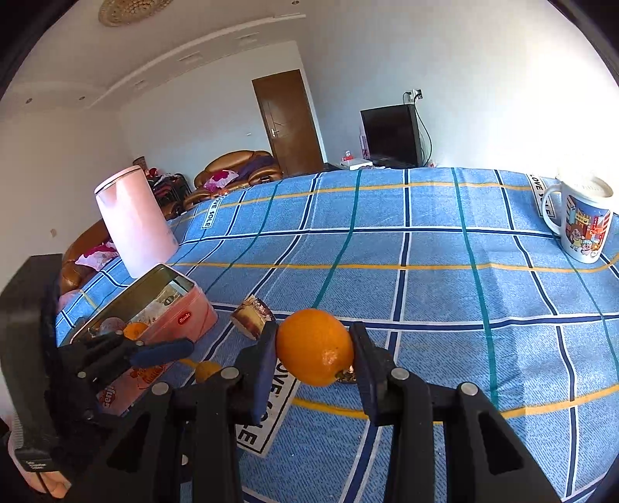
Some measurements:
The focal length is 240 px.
From where the picture was taken, point <332, 257> is about 28.7 centimetres away.
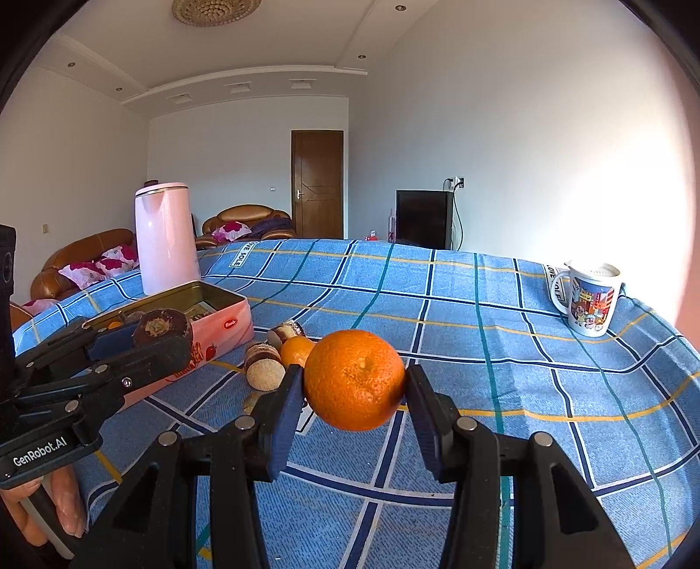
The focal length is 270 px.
From where the picture was taken, point <398, 488> is about 13.1 centimetres away.
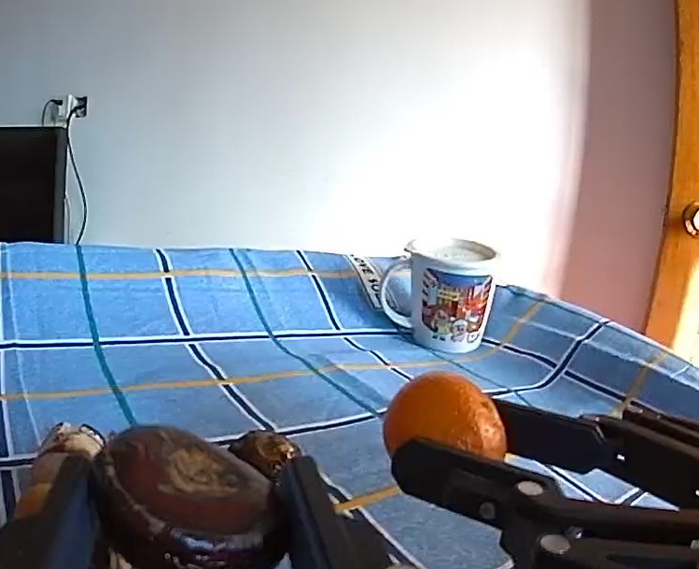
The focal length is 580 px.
From where the picture was taken, point <413, 196> is about 133.5 centimetres away.
